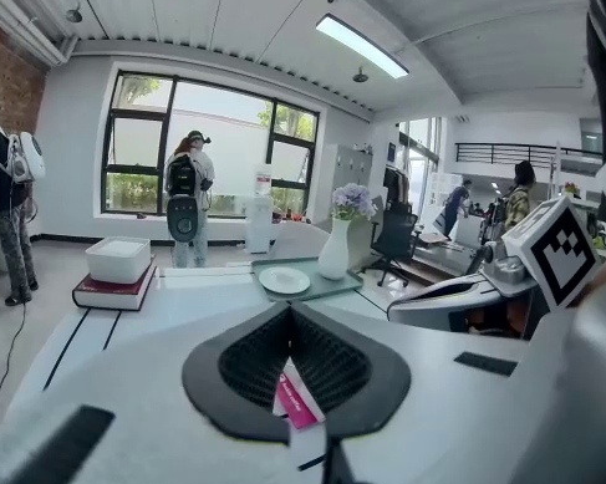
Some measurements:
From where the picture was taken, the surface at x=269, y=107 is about 2772 mm away.
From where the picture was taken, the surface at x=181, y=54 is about 1478 mm away.
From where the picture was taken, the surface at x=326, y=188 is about 3188 mm away.
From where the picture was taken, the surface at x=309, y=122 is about 3238 mm away.
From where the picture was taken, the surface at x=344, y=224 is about 603 mm away.
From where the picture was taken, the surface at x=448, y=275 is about 2452 mm away.
